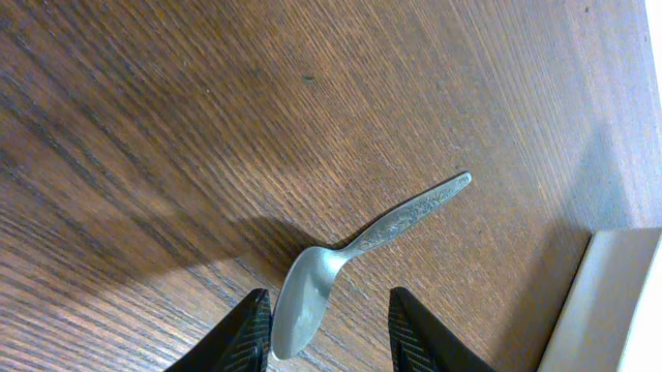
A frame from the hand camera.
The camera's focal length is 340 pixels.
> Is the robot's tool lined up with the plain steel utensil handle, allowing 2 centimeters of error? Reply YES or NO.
NO.
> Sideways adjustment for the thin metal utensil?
0.5 centimeters left.
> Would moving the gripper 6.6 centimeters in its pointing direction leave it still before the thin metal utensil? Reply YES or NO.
NO.
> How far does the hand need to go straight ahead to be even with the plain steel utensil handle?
5.9 centimeters.
